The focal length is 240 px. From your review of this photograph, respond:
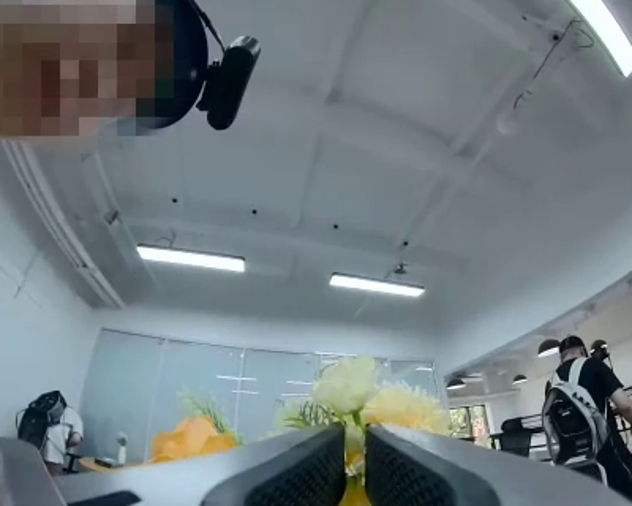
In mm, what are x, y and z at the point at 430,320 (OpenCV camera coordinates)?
(2305, 1307, 4336)

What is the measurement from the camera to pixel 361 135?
8.676ft

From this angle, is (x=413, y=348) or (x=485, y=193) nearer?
(x=485, y=193)

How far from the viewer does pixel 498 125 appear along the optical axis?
1.497m

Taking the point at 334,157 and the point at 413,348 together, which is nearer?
the point at 334,157

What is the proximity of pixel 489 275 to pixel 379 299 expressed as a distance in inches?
78.63

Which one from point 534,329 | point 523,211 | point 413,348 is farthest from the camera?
point 413,348

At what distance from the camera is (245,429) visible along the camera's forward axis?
262.4 centimetres

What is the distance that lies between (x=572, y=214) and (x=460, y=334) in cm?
261.5

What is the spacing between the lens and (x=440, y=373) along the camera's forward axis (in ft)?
11.923

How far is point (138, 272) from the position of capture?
3.784m

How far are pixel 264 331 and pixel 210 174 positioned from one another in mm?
2340

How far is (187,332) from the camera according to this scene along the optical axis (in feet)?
11.023

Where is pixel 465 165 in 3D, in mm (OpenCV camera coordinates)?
(1817, -1190, 2677)

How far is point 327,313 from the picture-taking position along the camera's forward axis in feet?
13.131

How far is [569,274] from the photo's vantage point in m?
1.949

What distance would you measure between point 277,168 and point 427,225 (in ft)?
7.160
